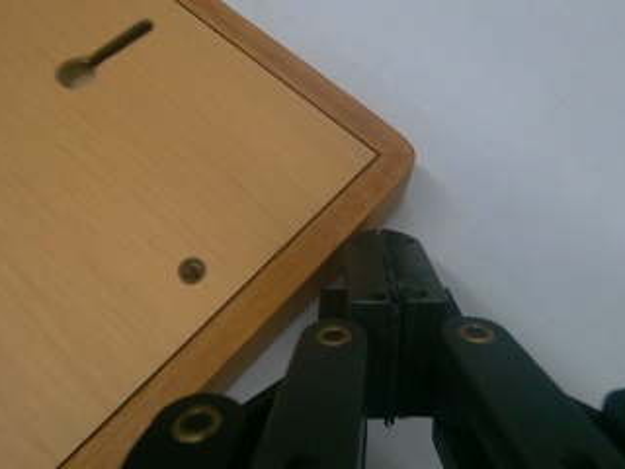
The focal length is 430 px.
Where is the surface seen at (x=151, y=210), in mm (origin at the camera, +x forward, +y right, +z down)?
(103, -38, -6)

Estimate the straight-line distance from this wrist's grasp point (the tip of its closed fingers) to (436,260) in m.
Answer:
0.02

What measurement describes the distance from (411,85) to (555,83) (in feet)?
0.16

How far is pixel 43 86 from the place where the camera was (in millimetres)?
118

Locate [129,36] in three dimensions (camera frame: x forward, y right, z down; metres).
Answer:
(0.124, -0.052, -0.056)

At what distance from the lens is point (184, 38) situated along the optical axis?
12.3 cm

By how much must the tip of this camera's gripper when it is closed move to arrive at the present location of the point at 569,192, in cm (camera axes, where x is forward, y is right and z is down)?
(1.0, 6.0, -1.9)

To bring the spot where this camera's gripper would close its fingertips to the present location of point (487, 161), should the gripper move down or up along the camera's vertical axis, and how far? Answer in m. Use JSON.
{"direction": "up", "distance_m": 0.029}

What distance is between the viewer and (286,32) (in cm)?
15.0

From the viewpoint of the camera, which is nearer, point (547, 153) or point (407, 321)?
point (407, 321)

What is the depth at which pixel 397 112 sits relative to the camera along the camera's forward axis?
0.14 meters

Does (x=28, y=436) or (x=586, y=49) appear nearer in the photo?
(x=28, y=436)

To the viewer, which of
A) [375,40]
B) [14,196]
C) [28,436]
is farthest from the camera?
[375,40]

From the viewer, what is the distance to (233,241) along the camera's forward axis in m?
0.10

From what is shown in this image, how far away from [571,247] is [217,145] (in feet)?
0.33

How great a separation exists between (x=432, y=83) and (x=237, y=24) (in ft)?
0.21

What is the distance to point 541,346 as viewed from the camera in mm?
106

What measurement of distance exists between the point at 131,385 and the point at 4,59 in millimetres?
99

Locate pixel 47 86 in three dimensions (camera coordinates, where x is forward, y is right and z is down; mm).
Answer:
(118, -71, -40)

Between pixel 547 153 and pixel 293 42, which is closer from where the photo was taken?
pixel 547 153

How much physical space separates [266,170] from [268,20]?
0.08 metres

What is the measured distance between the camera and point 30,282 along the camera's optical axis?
3.85 inches

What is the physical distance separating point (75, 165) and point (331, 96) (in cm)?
6.6

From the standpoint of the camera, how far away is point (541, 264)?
0.11 metres

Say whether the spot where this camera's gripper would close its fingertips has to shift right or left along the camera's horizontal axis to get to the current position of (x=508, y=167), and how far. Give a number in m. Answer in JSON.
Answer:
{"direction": "right", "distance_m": 0.043}

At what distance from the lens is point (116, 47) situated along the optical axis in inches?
4.83

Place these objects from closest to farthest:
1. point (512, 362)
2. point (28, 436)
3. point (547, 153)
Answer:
1. point (512, 362)
2. point (28, 436)
3. point (547, 153)
